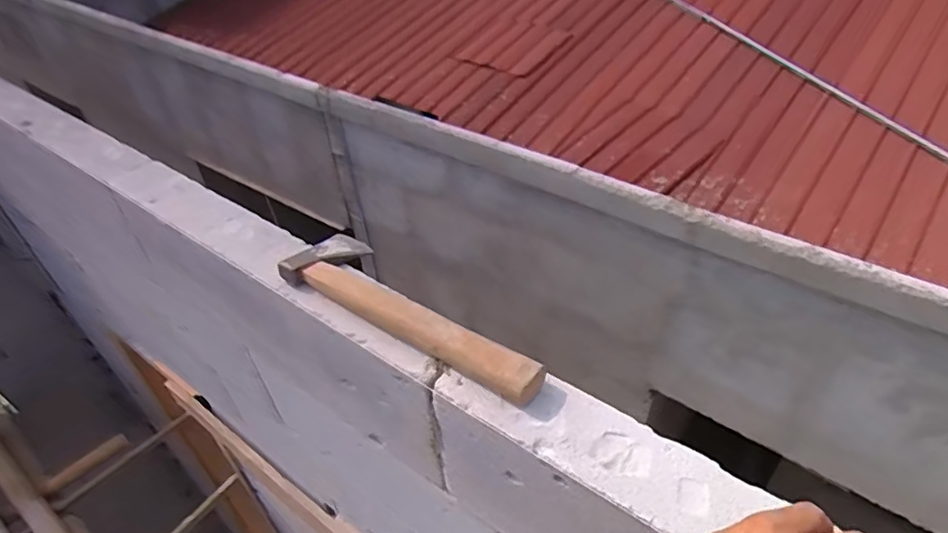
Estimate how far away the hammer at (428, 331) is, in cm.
56.9
